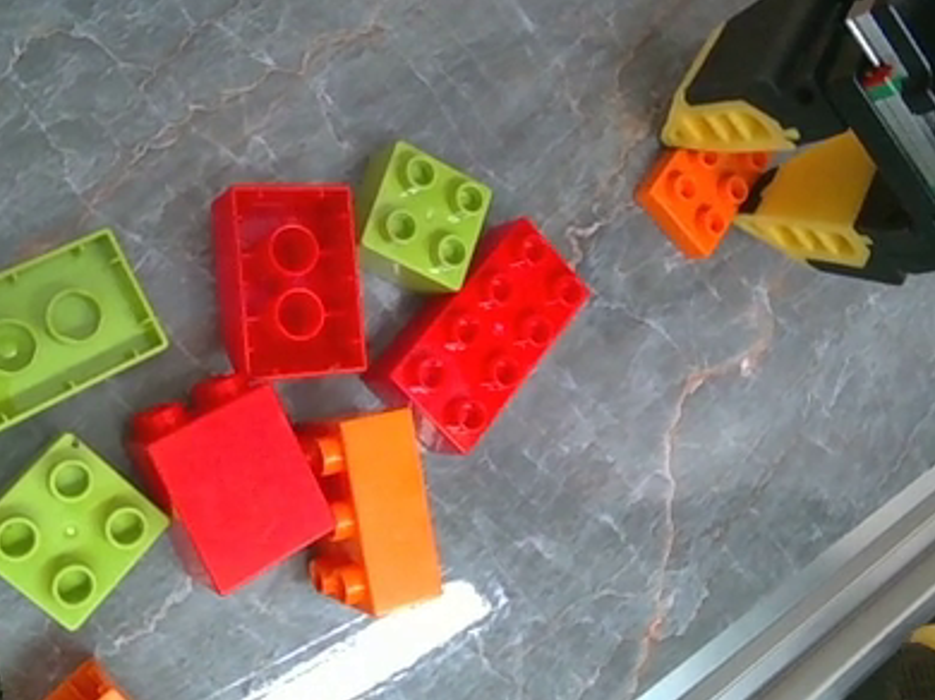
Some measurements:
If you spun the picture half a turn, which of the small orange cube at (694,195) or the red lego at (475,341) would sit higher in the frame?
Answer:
the red lego
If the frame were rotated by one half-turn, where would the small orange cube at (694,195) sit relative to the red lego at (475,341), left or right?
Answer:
left
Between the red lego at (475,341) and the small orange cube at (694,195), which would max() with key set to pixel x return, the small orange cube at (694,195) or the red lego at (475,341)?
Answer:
the small orange cube
